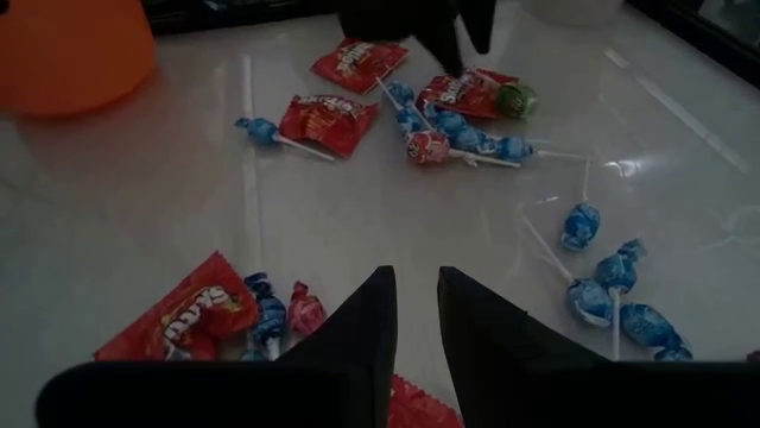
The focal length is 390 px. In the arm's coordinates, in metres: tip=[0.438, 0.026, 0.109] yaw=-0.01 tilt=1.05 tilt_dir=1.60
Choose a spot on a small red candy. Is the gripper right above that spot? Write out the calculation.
Small red candy: pixel (304, 310)
Going straight down, the gripper lands at: (418, 388)
Error right in the picture ≈ -0.060 m
Error up in the picture ≈ 0.039 m
Picture right, in the arm's axes = (cos(yaw), sin(yaw)) = (cos(-0.01), sin(-0.01)) = (1.000, -0.010)
Picture up, in the arm's axes = (-sin(yaw), cos(yaw)) = (0.010, 1.000)
Move = error right * picture right + error up * picture up = -0.060 * (1.000, -0.010) + 0.039 * (0.010, 1.000) = (-0.060, 0.040) m
Target = tip + move = (0.438, 0.026) + (-0.060, 0.040) = (0.378, 0.066) m
Length of the move = sqrt((-0.060)^2 + 0.040^2) = 0.072 m
Lined up (within 0.02 m)? 0.072 >= 0.02, so no
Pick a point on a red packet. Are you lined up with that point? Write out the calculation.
Red packet: pixel (362, 61)
Going straight down, the gripper lands at: (418, 388)
Error right in the picture ≈ -0.039 m
Error up in the picture ≈ 0.306 m
Picture right, in the arm's axes = (cos(yaw), sin(yaw)) = (cos(-0.01), sin(-0.01)) = (1.000, -0.010)
Picture up, in the arm's axes = (-sin(yaw), cos(yaw)) = (0.010, 1.000)
Move = error right * picture right + error up * picture up = -0.039 * (1.000, -0.010) + 0.306 * (0.010, 1.000) = (-0.036, 0.306) m
Target = tip + move = (0.438, 0.026) + (-0.036, 0.306) = (0.402, 0.332) m
Length of the move = sqrt((-0.036)^2 + 0.306^2) = 0.308 m
Lined up (within 0.02 m)? 0.308 >= 0.02, so no
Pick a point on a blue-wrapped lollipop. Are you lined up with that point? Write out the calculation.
Blue-wrapped lollipop: pixel (645, 325)
Going straight down, the gripper lands at: (418, 388)
Error right in the picture ≈ 0.121 m
Error up in the picture ≈ 0.029 m
Picture right, in the arm's axes = (cos(yaw), sin(yaw)) = (cos(-0.01), sin(-0.01)) = (1.000, -0.010)
Picture up, in the arm's axes = (-sin(yaw), cos(yaw)) = (0.010, 1.000)
Move = error right * picture right + error up * picture up = 0.121 * (1.000, -0.010) + 0.029 * (0.010, 1.000) = (0.121, 0.028) m
Target = tip + move = (0.438, 0.026) + (0.121, 0.028) = (0.559, 0.054) m
Length of the move = sqrt(0.121^2 + 0.028^2) = 0.124 m
Lined up (within 0.02 m)? 0.124 >= 0.02, so no
